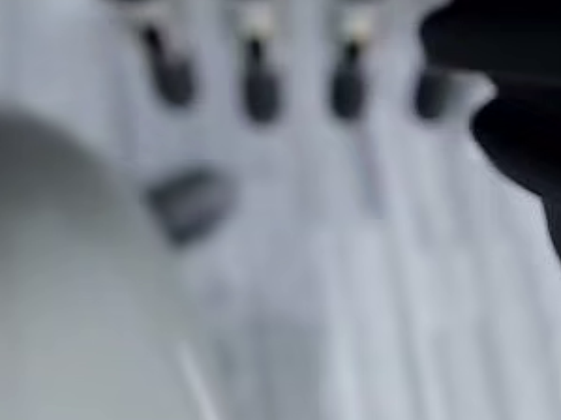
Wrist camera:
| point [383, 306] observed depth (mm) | 613 |
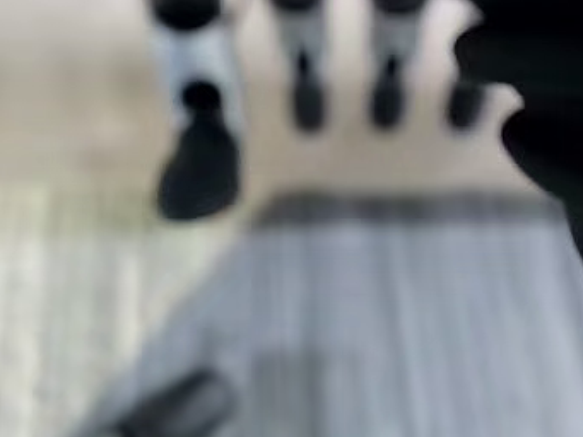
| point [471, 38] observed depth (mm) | 84 |
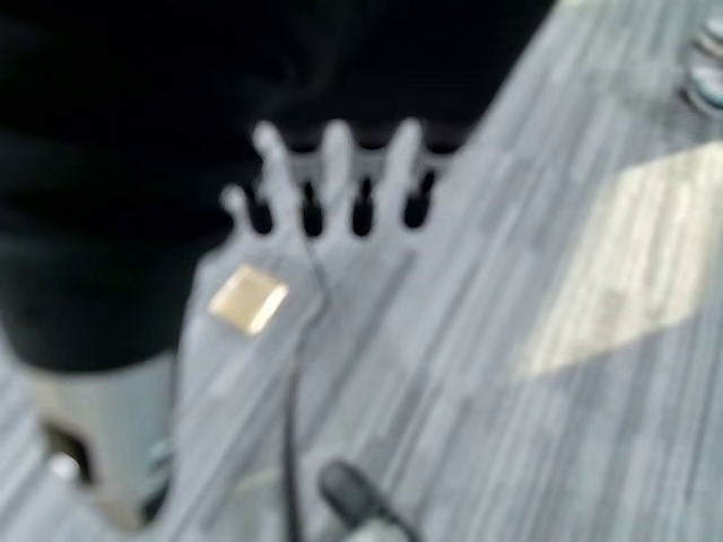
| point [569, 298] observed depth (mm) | 618 |
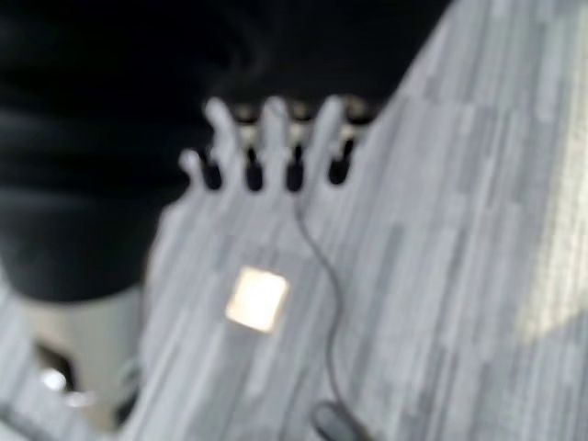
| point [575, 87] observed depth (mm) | 585 |
